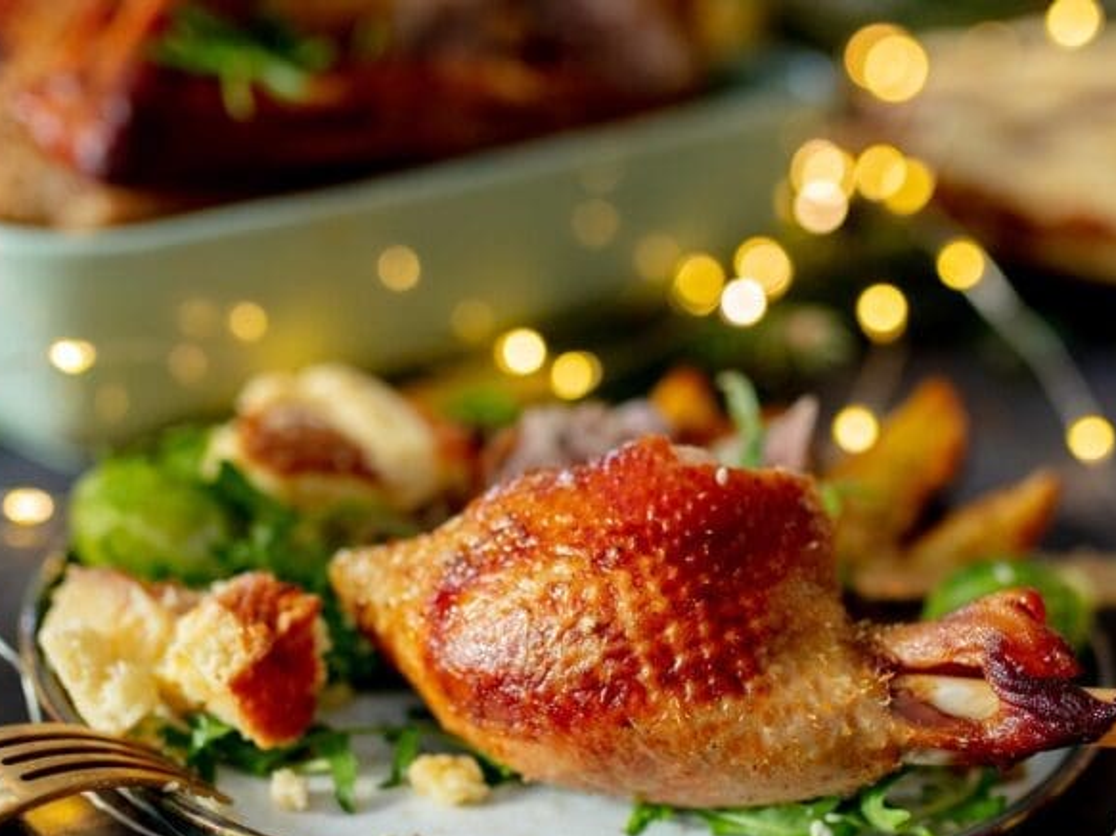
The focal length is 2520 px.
As the crow flies, the mint green baking dish at (219, 259) to the bread stuffing piece at (186, 653) is 0.183 metres.
Physically, the bread stuffing piece at (186, 653) is about 0.057 metres in length.
From the lens, the bread stuffing piece at (186, 653) is about 0.499 metres away.
From the viewpoint of this photo, the mint green baking dish is 0.651 metres away.
